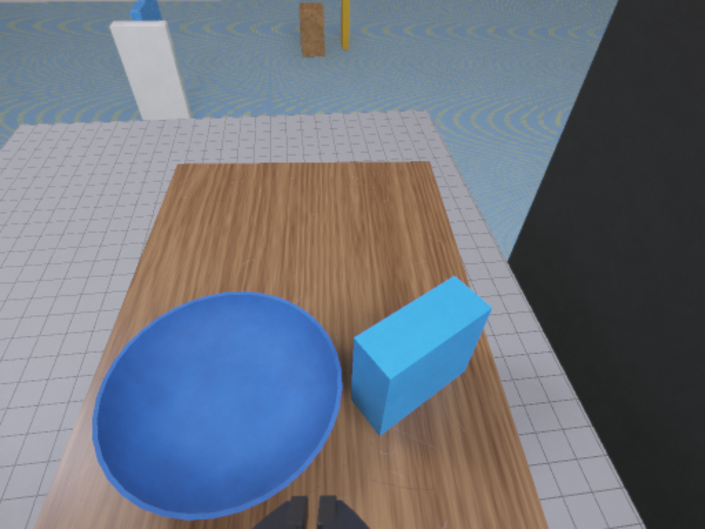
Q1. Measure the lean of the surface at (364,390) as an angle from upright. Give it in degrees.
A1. approx. 0°

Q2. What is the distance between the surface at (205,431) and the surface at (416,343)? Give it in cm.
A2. approx. 16 cm

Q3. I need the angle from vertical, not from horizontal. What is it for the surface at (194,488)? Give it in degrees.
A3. approx. 54°

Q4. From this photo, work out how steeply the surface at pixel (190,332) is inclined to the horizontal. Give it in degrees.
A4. approx. 43°

